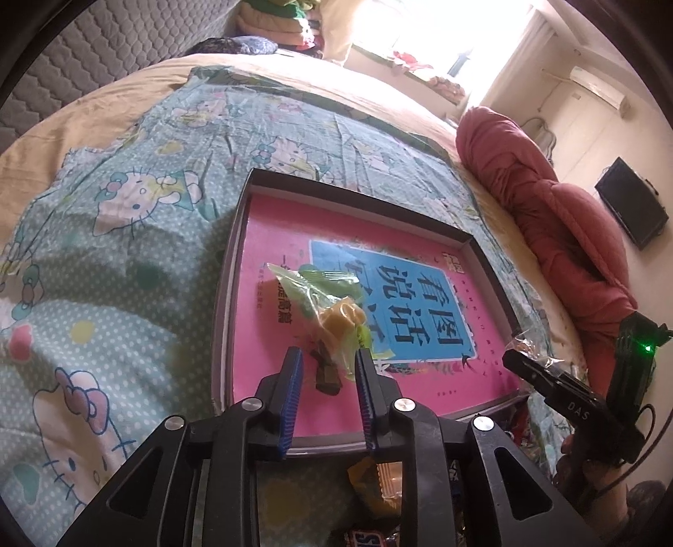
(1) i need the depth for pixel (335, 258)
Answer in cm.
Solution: It's roughly 22.7cm from the lens.
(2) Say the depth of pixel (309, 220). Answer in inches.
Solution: Close to 9.5in.
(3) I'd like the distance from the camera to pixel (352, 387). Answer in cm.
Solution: Approximately 16.1cm.
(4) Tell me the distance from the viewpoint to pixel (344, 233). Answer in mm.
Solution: That's 251mm.
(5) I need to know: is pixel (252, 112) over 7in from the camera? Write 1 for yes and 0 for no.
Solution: 1
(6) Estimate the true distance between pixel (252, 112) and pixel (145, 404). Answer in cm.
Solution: It's about 42.6cm.
